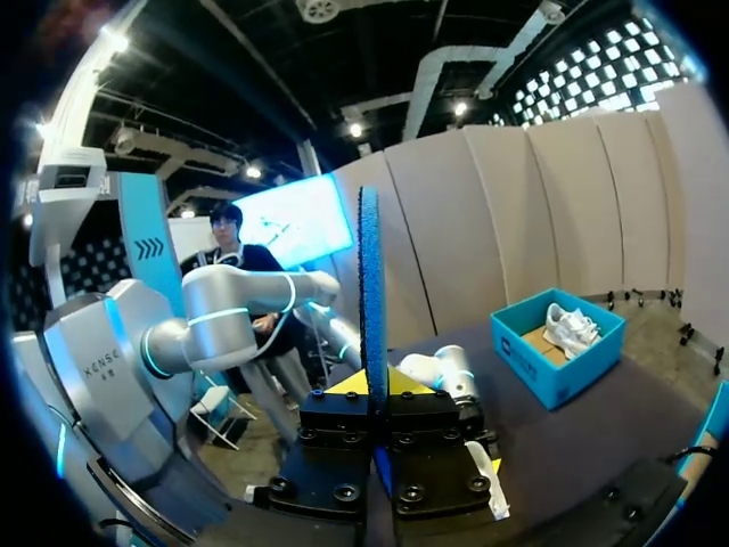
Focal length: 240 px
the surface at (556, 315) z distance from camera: 65 cm
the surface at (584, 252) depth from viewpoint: 166 cm
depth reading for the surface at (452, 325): 206 cm
